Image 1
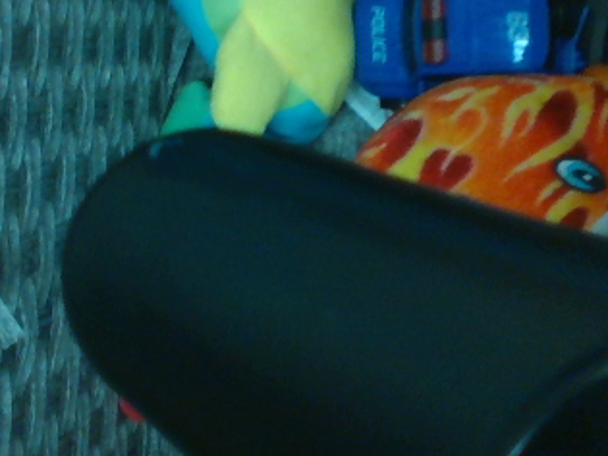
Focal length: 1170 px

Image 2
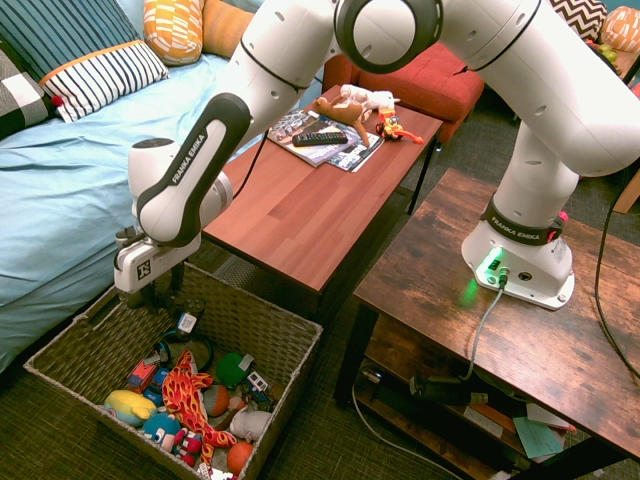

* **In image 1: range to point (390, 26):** 537 mm
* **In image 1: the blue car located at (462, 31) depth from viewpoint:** 513 mm
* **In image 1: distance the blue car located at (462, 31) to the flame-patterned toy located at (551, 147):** 71 mm
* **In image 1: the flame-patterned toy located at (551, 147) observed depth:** 474 mm
